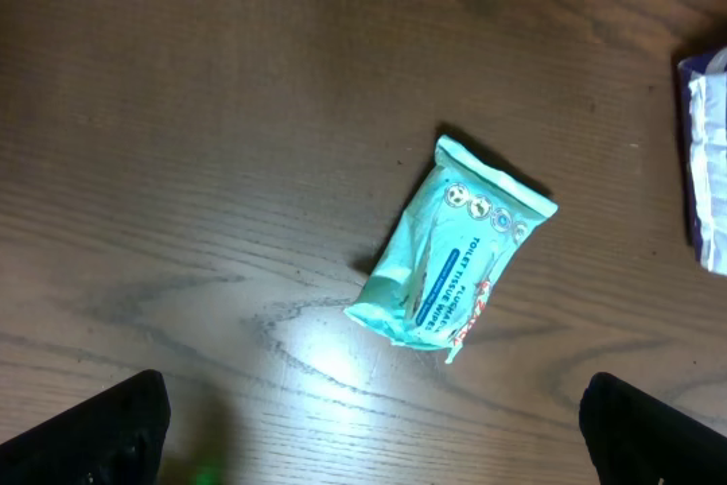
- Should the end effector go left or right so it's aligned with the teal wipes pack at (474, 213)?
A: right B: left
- A
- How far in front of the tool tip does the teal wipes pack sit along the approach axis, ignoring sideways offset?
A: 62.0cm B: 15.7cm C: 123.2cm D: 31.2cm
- B
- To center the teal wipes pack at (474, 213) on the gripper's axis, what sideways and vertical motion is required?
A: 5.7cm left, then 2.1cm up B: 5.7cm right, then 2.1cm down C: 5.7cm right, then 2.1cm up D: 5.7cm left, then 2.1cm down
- B
